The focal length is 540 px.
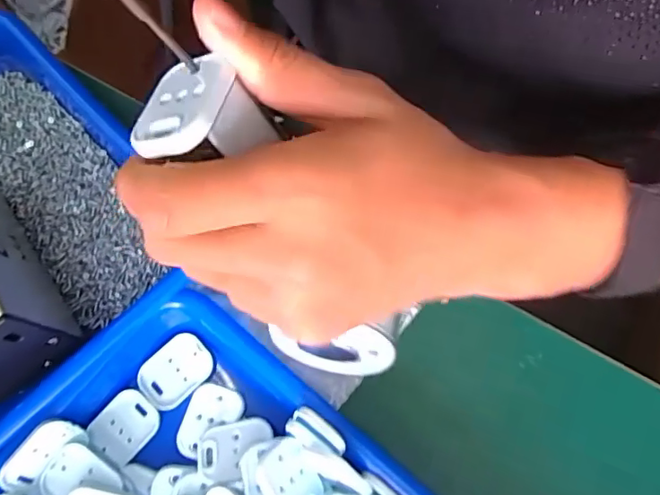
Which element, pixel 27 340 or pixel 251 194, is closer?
pixel 251 194

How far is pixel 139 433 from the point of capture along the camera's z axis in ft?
0.968

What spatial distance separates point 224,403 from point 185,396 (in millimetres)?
23

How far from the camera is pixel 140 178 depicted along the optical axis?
0.519ft

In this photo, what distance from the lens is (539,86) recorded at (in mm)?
298

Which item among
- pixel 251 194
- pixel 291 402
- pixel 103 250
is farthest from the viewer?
pixel 103 250

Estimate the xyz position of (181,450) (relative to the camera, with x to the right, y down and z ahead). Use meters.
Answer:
(-0.079, 0.108, 0.288)

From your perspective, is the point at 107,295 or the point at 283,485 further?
the point at 107,295

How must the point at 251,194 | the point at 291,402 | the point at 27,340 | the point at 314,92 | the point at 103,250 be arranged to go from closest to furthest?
the point at 251,194, the point at 314,92, the point at 27,340, the point at 291,402, the point at 103,250

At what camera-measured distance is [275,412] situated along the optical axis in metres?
0.290

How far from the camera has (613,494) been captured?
0.982ft

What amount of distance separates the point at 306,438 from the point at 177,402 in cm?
8.0

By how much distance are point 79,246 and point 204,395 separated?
118mm

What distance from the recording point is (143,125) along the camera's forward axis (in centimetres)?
17.1

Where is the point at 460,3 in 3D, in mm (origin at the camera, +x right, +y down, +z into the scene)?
(61, -115, 256)

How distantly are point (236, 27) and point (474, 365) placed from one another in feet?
0.778

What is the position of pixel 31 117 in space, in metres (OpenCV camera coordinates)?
(-0.196, -0.085, 0.357)

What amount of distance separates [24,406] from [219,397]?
0.097m

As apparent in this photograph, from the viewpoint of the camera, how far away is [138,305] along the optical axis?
0.292m

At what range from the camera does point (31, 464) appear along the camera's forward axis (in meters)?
0.274

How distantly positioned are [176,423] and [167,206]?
18.2 centimetres

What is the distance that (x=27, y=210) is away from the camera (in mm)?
338
